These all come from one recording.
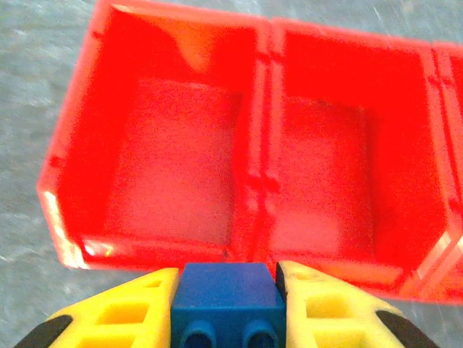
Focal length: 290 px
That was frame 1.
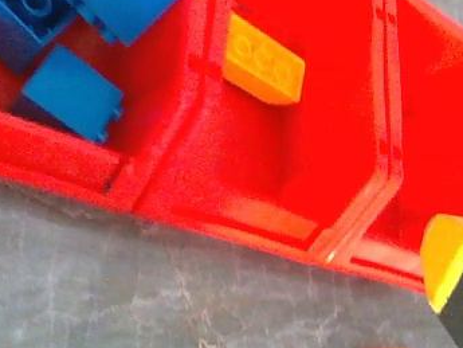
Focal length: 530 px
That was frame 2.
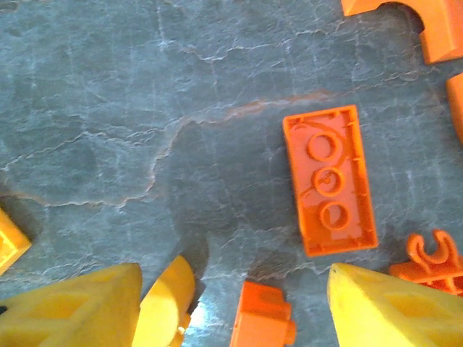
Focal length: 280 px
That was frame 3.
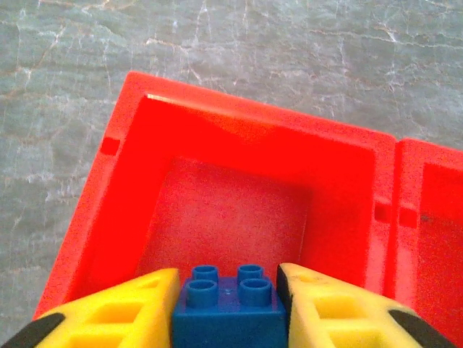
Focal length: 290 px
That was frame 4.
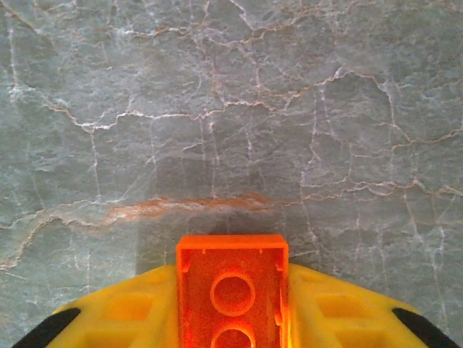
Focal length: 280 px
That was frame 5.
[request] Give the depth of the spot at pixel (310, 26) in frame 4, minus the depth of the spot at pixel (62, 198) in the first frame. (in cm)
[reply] 6.9 cm.
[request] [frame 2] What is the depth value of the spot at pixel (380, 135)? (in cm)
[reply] 29.0 cm.
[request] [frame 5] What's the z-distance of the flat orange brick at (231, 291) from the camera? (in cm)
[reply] 8.6 cm.
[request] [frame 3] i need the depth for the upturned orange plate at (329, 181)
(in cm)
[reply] 12.9 cm.
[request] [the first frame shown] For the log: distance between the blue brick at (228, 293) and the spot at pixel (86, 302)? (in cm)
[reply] 3.4 cm.
